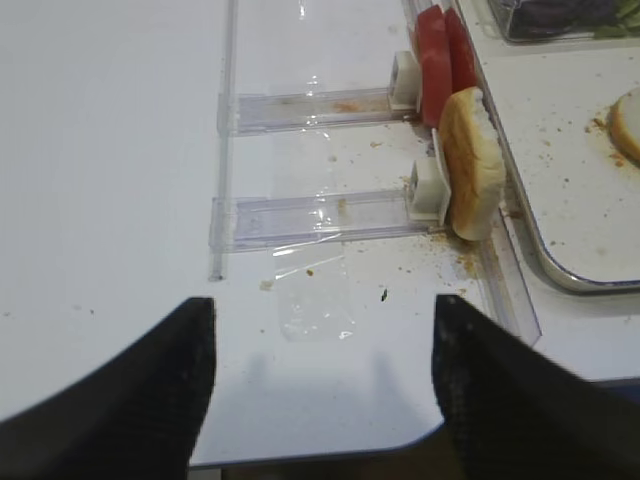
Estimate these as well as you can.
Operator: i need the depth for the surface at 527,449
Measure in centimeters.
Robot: 7.1
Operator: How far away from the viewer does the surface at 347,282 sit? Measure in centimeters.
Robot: 30.2
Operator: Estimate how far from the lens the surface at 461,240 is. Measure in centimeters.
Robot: 31.6
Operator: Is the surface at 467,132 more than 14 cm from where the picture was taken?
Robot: Yes.
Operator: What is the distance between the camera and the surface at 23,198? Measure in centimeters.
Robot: 34.8
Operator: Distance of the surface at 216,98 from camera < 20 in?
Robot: Yes.
